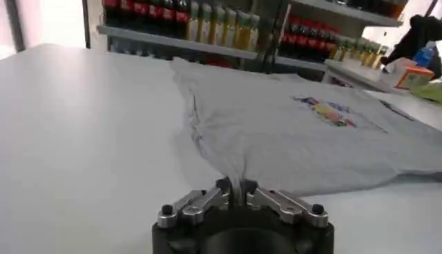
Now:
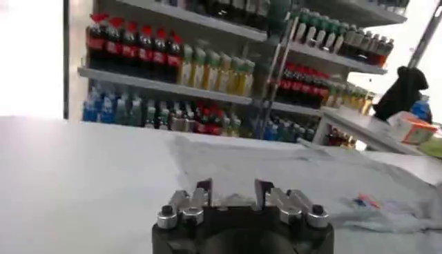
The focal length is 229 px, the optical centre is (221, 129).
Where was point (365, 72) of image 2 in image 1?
[380, 26]
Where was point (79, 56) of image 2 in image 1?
[97, 14]
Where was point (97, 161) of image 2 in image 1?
[109, 69]
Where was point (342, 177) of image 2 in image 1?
[306, 96]
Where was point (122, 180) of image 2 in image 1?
[125, 78]
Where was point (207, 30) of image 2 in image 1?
out of view
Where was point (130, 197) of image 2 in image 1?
[130, 86]
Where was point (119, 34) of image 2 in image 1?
out of view
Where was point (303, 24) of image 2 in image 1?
out of view
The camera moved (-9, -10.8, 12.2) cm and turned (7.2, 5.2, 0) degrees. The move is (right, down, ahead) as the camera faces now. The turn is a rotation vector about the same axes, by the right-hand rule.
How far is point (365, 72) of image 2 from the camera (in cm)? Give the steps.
In image 1: (380, 26)
Lens distortion: small
Corrected for the turn = (380, 26) rotated by (-7.2, -5.2, 0) degrees = (345, 63)
Parallax in x = 345 − 365 = -20 px
Pixels from centre = 345 − 221 = 124 px
Depth = (focal length × move right − pixels from centre × move ahead) ÷ parallax = (229 × (-9) − 124 × 12.2) ÷ (-20) = (-2061 − 1512.8) ÷ (-20) = -3573.8 ÷ (-20) = 178.7 cm
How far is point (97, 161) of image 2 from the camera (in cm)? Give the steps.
In image 1: (109, 69)
Lens distortion: small
Corrected for the turn = (109, 69) rotated by (-7.2, -5.2, 0) degrees = (85, 97)
Parallax in y = 97 − 161 = -64 px
Pixels from centre = 97 − 129 = -32 px
Depth = (focal length × move down − pixels from centre × move ahead) ÷ parallax = (229 × (-10.8) − (-32) × 12.2) ÷ (-64) = (-2473.2 − (-390.4)) ÷ (-64) = -2082.8 ÷ (-64) = 32.5 cm
